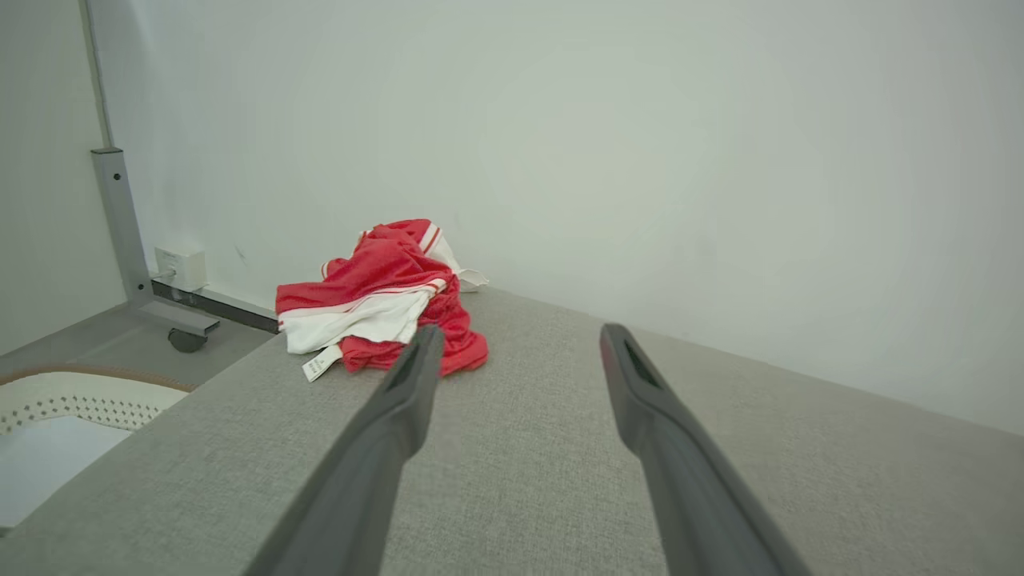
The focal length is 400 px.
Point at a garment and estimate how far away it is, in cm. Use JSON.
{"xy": [386, 293], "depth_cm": 33.0}
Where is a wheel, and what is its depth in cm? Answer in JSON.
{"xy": [186, 342], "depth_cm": 76.5}
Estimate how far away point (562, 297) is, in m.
0.683
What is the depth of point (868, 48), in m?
0.482
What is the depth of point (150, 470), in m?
0.210
